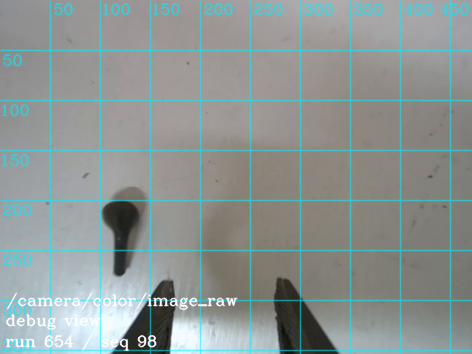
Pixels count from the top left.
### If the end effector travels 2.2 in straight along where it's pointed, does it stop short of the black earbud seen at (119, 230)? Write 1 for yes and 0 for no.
0

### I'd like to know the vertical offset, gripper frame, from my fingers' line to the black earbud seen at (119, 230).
0.3 in up

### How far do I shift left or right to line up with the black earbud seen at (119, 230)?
1.9 in left

